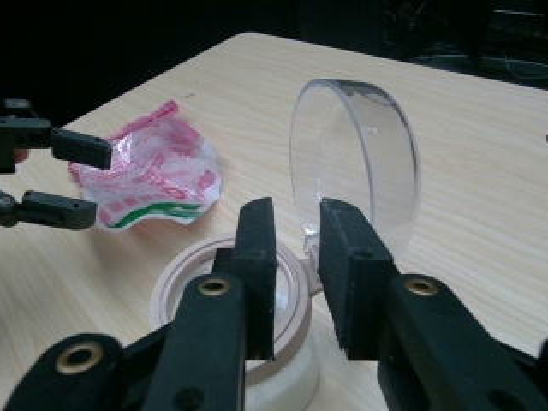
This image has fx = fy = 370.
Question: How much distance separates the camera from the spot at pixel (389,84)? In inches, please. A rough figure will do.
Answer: I'd say 19 in.

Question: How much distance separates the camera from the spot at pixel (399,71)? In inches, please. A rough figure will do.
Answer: I'd say 20 in.

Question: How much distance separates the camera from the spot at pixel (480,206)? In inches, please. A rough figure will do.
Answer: I'd say 12 in.

